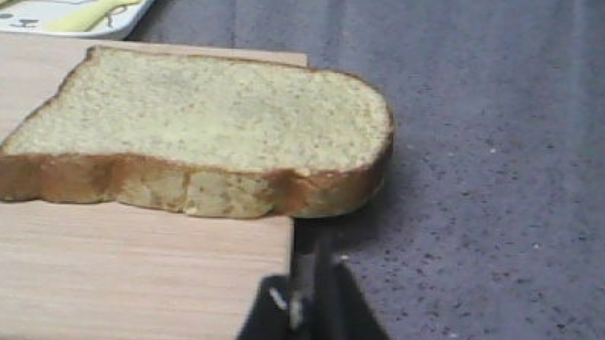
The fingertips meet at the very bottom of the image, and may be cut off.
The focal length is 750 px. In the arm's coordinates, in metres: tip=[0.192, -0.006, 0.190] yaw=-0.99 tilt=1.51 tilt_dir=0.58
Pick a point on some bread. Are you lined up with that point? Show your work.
Bread: at (198, 133)
Going straight down, the gripper lands: below the image
Gap right in the image ≈ -0.039 m
Gap up in the image ≈ 0.163 m
Image right, in the arm's axes = (cos(yaw), sin(yaw)) = (cos(-0.99), sin(-0.99)) = (0.549, -0.836)
Image up, in the arm's axes = (-sin(yaw), cos(yaw)) = (0.836, 0.549)
Move = gap right × image right + gap up × image up = -0.039 × (0.549, -0.836) + 0.163 × (0.836, 0.549) = (0.115, 0.122) m
New position = tip + move = (0.192, -0.006) + (0.115, 0.122) = (0.307, 0.116) m
Distance to move = √(0.115² + 0.122²) = 0.168 m
Lined up (within 0.02 m)? 0.168 ≥ 0.02, so no
